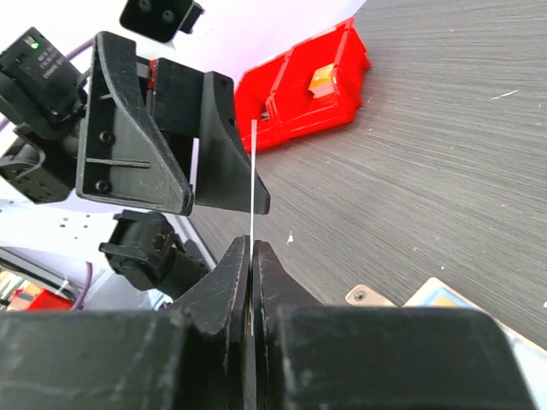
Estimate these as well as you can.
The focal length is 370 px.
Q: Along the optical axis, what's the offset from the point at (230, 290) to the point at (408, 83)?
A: ~43.4 centimeters.
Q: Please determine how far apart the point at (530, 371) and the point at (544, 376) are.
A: ~0.8 centimeters.
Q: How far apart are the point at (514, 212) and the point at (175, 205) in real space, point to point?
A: ~29.8 centimeters.
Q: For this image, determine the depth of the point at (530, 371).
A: ~24.8 centimeters.
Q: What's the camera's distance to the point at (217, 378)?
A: ~5.5 centimeters.
